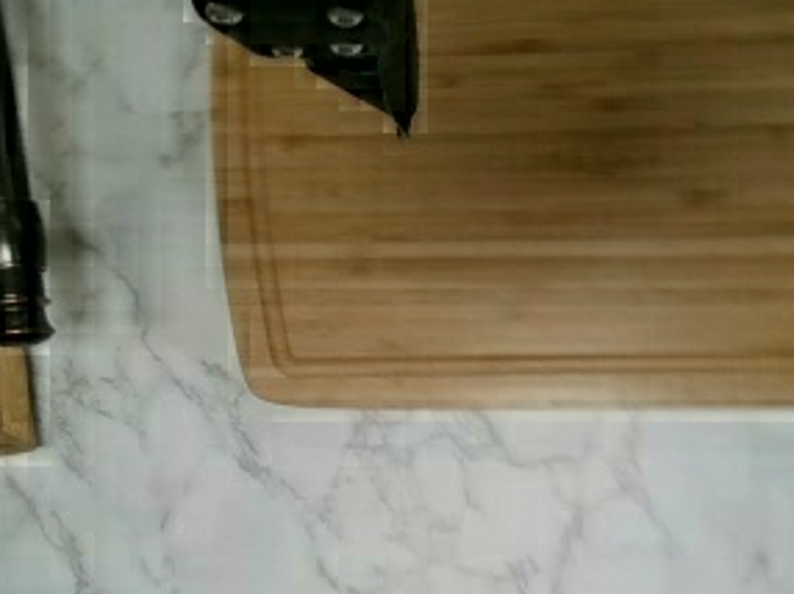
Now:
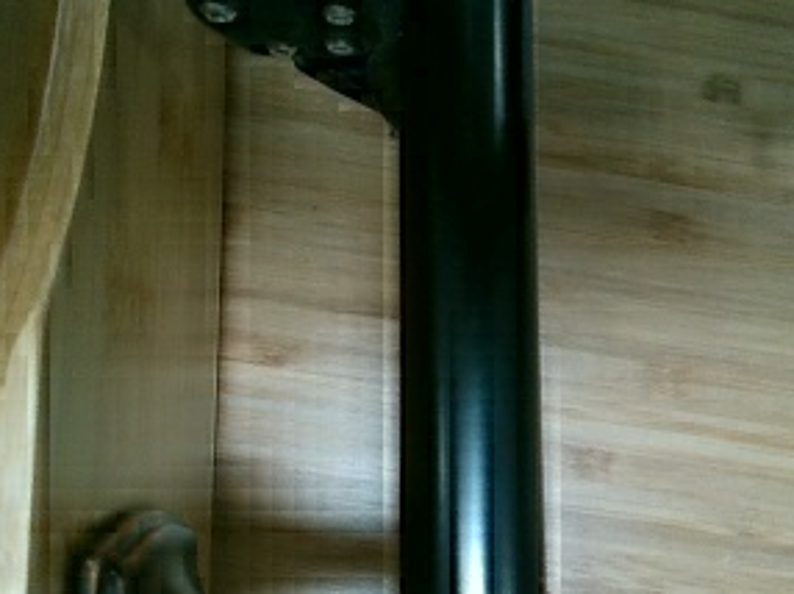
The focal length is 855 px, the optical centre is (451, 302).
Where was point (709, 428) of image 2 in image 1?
[676, 77]
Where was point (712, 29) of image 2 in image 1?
out of view
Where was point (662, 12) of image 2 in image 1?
out of view
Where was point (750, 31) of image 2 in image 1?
out of view
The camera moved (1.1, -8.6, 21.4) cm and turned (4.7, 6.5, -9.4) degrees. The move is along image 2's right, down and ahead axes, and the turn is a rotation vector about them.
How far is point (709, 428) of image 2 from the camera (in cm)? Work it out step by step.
Same point in image 1: (676, 77)
Lens distortion: small
Corrected for the turn = (676, 77) rotated by (-4.7, -6.5, 9.4) degrees = (599, 185)
Parallax in y = 185 - 428 = -243 px
Pixels from centre = 185 - 302 = -117 px
Depth = (focal length * move down - pixels from centre * move ahead) / parallax = (855 * (-8.6) - (-117) * 21.4) / (-243) = (-7353 - (-2503.8)) / (-243) = -4849.2 / (-243) = 20.0 cm
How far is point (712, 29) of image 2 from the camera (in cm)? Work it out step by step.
Same point in image 1: out of view, so can't triangulate
Depth by eye: about 21.4 cm
